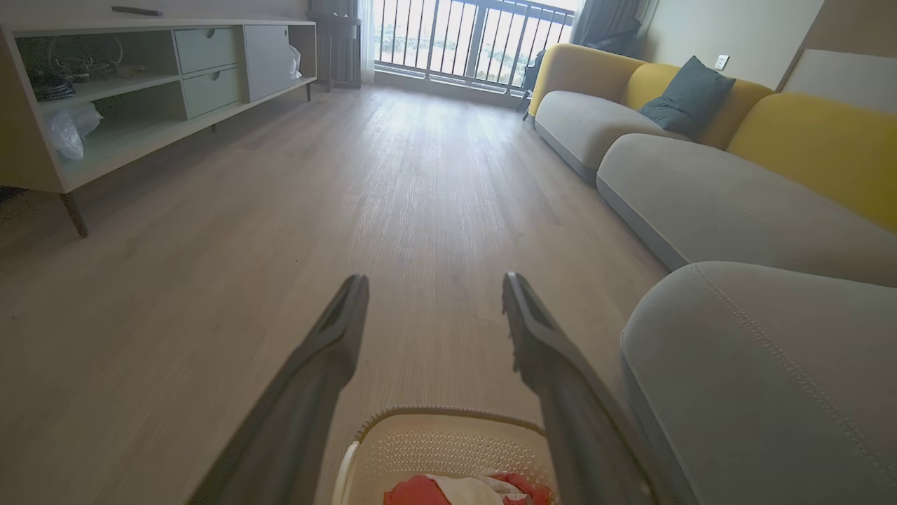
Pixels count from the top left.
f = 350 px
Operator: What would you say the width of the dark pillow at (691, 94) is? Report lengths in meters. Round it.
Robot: around 0.35 meters
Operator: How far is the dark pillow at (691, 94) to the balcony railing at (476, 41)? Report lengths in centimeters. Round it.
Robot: around 220 centimeters
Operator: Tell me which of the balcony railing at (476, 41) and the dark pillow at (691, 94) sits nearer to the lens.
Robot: the dark pillow
